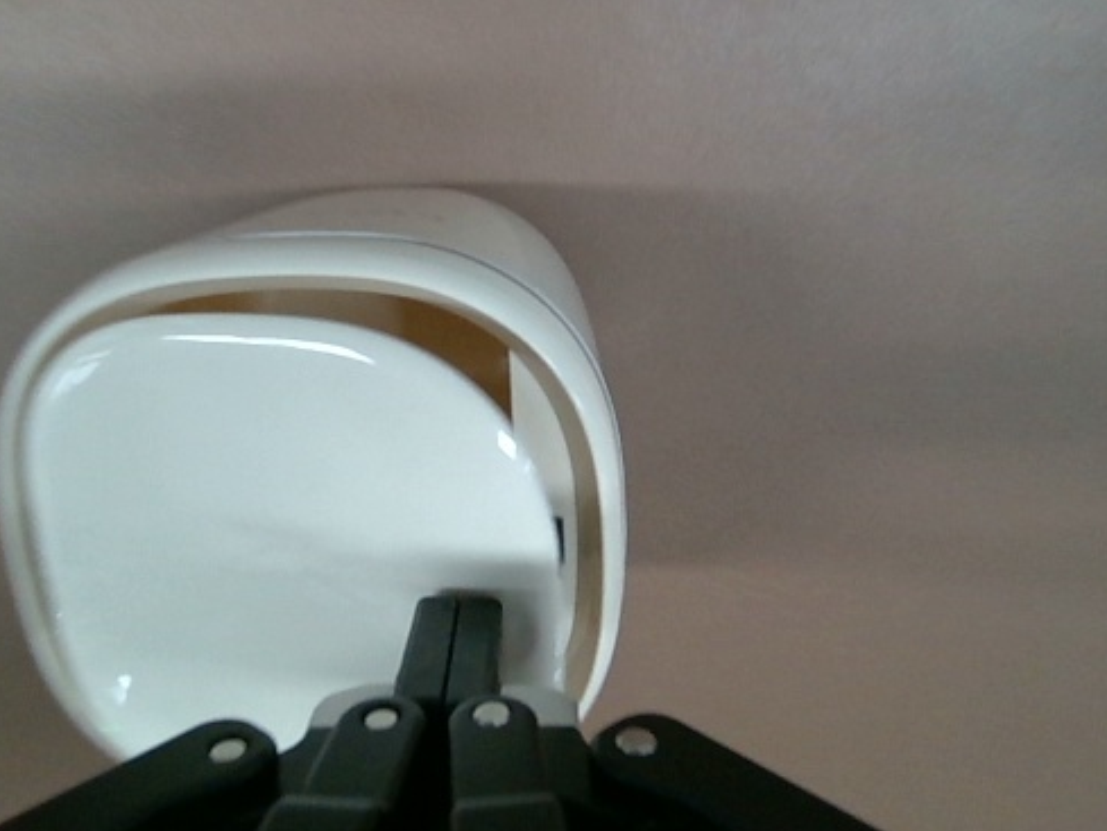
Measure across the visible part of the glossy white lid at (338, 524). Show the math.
True size: about 10.6 cm
Edges: (26, 539), (551, 515)
Apparent size = sqrt((551 - 26)^2 + (539 - 515)^2) = 526 px
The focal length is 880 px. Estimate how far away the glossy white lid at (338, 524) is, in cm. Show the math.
Depth = focal length * true size / apparent size = 880 * 10.6 / 526 = 17.7 cm
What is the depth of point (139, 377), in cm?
16.4
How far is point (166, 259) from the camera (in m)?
0.182
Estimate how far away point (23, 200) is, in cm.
30.3
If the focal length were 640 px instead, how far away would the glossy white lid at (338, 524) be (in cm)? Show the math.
Depth = focal length * true size / apparent size = 640 * 10.6 / 526 = 12.9 cm
